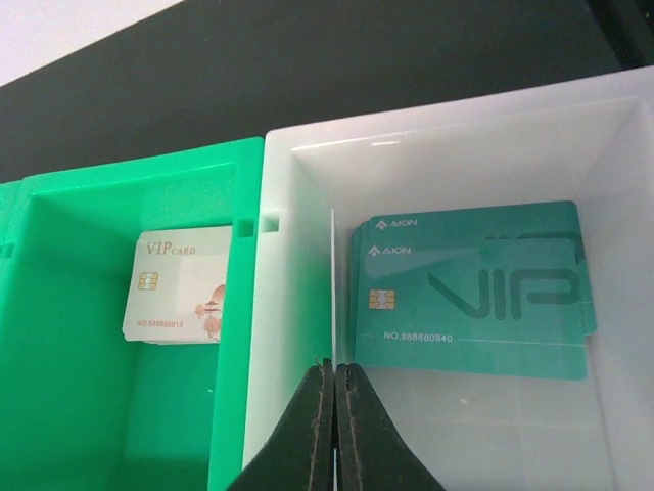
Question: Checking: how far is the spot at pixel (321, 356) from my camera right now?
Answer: The depth is 0.144 meters.

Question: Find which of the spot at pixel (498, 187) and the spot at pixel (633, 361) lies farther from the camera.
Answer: The spot at pixel (498, 187) is deeper.

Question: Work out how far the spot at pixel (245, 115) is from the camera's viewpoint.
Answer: I'd estimate 0.252 meters.

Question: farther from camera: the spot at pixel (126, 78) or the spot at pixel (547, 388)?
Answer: The farther one is the spot at pixel (126, 78).

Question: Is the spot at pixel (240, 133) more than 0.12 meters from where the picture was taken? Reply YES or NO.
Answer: YES

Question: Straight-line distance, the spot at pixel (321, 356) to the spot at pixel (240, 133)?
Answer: Around 0.160 meters.

